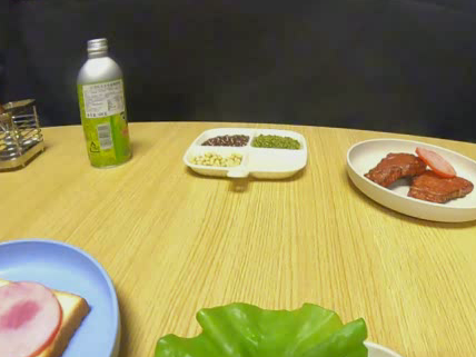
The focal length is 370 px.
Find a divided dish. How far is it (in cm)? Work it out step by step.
Position in the image: (246, 151)
Edges: (185, 152), (308, 152)
Size in the image = 308 - 185 = 123 px
Real size ~ 17.0 cm
Depth = focal length * real size / size in the image = 370 * 17.0 / 123 = 51.1 cm
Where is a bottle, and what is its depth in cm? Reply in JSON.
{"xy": [102, 105], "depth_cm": 40.9}
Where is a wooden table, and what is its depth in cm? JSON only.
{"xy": [254, 251], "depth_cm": 31.9}
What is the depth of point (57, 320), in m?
0.199
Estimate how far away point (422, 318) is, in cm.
25.3
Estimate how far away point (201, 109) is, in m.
0.714
